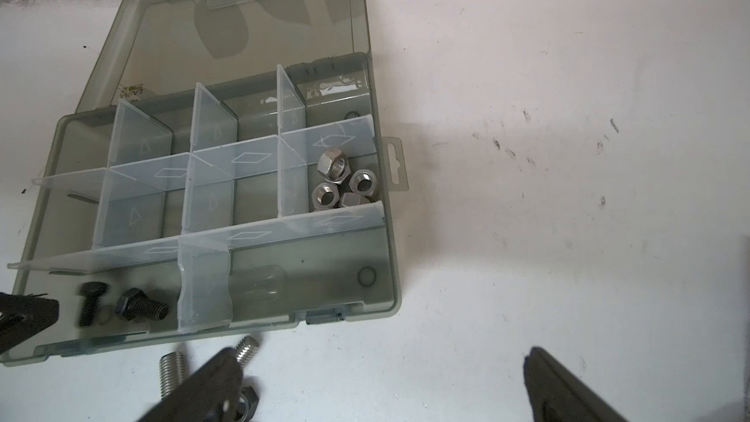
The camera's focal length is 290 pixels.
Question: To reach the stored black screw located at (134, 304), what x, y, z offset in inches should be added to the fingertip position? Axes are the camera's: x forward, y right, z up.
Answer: (5.9, -8.1, -1.1)

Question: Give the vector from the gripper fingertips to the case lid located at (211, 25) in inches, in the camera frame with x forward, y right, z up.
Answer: (10.6, -8.2, 10.3)

